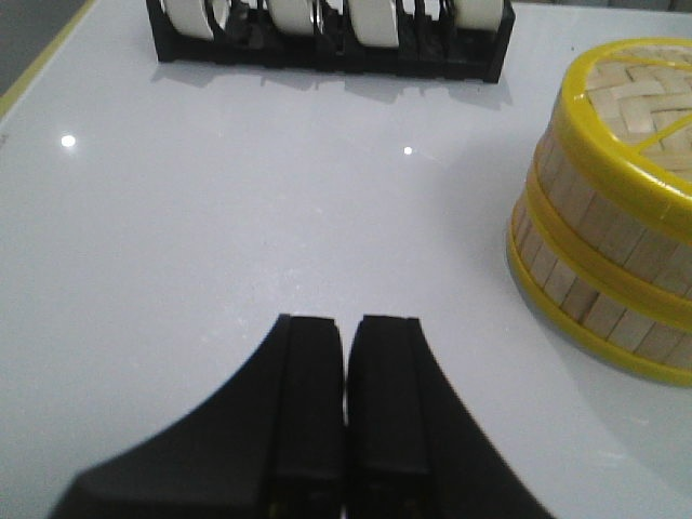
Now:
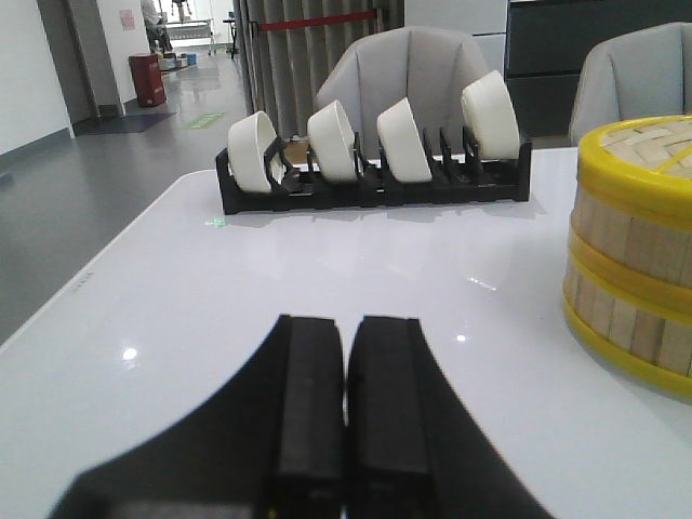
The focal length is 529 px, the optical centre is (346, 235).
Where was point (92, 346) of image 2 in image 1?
[12, 242]
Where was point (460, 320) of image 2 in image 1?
[404, 242]
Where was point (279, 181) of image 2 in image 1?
[223, 24]
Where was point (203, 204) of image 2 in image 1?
[132, 43]
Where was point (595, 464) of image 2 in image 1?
[503, 420]
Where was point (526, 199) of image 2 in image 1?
[495, 81]
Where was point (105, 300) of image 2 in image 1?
[23, 178]
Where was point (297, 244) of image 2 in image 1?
[242, 119]
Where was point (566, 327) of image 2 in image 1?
[506, 259]
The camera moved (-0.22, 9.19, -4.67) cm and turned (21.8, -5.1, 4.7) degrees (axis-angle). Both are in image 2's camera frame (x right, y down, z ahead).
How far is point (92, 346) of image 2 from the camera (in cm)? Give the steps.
In image 1: (12, 242)
Lens distortion: small
With the camera's turn undone = (12, 242) rotated by (-21.8, 5.1, -4.7) degrees = (59, 476)
Parallax in y = 476 - 346 = 130 px
Pixels from centre = 476 - 235 = 241 px
Depth = (focal length · move down - pixels from centre · move ahead) / parallax = (529 · 9.19 - 241 · (-4.67)) / 130 = (4861.51 - (-1125.47)) / 130 = 5986.98 / 130 = 46.1 cm
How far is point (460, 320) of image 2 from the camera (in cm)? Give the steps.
In image 1: (404, 242)
Lens distortion: small
With the camera's turn undone = (404, 242) rotated by (-21.8, 5.1, -4.7) degrees = (469, 449)
Parallax in y = 449 - 320 = 129 px
Pixels from centre = 449 - 235 = 214 px
Depth = (focal length · move down - pixels from centre · move ahead) / parallax = (529 · 9.19 - 214 · (-4.67)) / 129 = (4861.51 - (-999.38)) / 129 = 5860.89 / 129 = 45.4 cm
